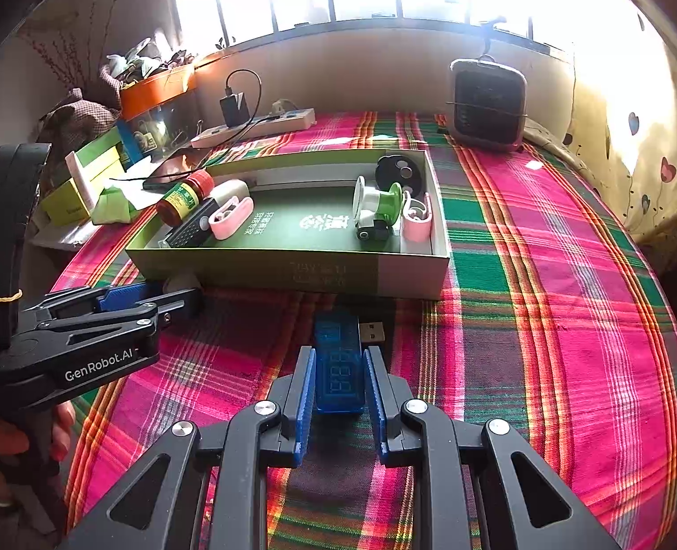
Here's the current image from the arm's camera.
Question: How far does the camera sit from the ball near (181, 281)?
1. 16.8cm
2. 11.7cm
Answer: 1.

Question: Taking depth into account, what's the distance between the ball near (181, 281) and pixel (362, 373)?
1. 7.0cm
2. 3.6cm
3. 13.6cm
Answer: 3.

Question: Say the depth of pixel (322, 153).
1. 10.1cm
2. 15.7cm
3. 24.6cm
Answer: 3.

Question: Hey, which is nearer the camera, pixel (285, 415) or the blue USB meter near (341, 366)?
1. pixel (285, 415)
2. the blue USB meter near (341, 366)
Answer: 1.

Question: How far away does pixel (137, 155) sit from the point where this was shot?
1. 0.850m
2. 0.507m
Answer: 2.

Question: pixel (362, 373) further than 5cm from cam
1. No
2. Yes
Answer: 2.

